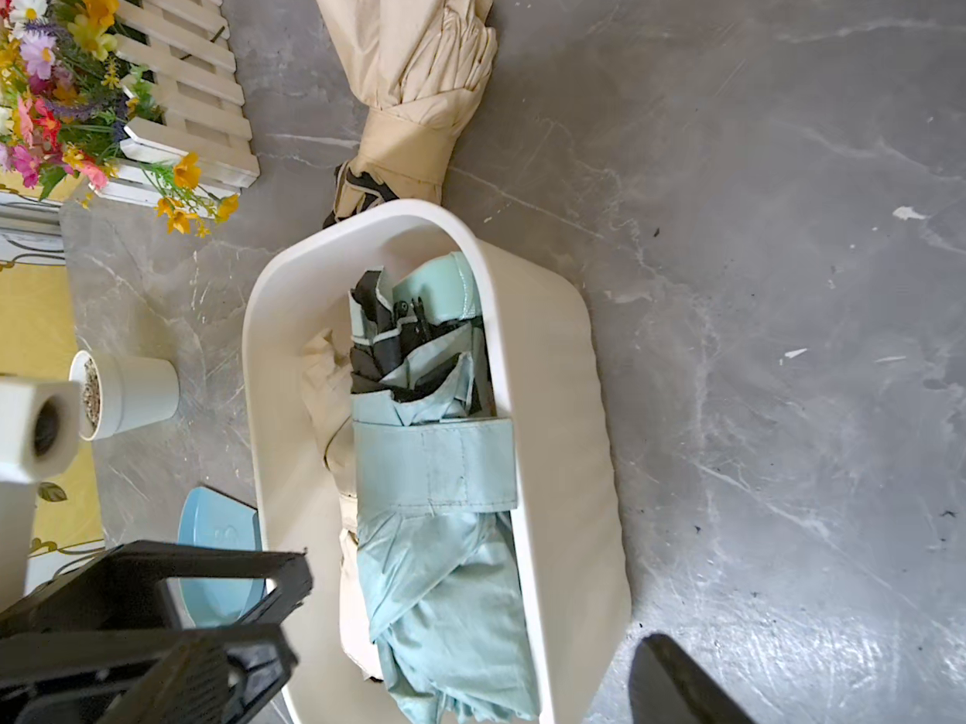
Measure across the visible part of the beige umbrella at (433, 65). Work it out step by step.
Physical size ≈ 9.2 cm
Endpoints: (345, 71), (492, 62)
Apparent size = √((492 - 345)² + (71 - 62)²) = 147 px
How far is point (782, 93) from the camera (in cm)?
24.9
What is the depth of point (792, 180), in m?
0.25
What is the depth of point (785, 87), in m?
0.25
